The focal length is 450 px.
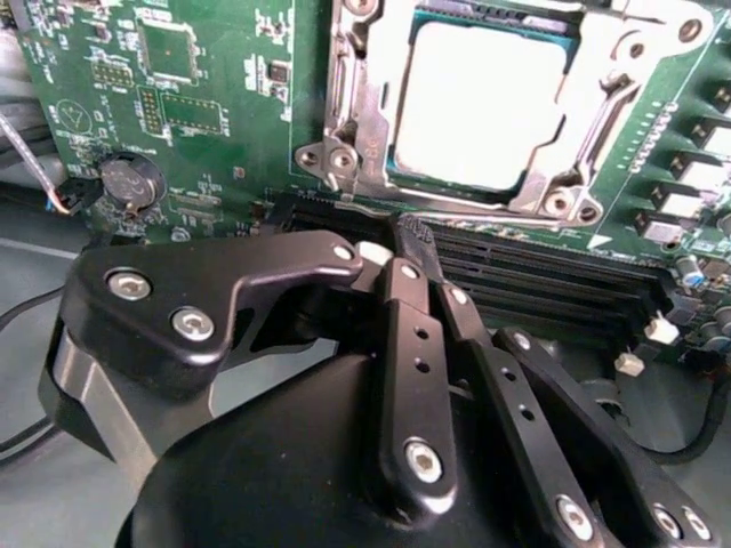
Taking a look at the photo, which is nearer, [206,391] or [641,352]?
[206,391]

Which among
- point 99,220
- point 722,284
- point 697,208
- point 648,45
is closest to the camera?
point 648,45

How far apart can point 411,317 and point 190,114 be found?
104 mm

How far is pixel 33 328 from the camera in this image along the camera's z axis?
16.5 centimetres

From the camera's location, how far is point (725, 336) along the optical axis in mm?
164

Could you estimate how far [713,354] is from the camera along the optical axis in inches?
7.07

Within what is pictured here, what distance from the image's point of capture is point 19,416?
0.14 m

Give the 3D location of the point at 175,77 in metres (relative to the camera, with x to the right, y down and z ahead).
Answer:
(-0.059, -0.061, 0.140)

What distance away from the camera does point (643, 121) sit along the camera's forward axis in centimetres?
12.6

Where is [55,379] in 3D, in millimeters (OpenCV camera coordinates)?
(-55, 19, 79)

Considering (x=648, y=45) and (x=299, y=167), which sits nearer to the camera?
(x=648, y=45)

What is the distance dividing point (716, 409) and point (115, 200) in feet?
0.77

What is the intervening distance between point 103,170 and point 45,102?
29mm

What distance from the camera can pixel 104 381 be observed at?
72mm

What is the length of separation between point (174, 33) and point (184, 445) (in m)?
0.12

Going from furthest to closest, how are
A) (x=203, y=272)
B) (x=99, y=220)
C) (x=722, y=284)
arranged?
(x=99, y=220)
(x=722, y=284)
(x=203, y=272)

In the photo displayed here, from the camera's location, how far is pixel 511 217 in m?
0.15

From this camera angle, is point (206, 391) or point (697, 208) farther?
point (697, 208)

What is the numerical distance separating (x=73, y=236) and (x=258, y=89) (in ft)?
0.39

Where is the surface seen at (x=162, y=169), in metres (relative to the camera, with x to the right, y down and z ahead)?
(-0.074, -0.037, 0.165)

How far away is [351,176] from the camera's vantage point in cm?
14.8

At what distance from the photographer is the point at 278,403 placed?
7.3cm
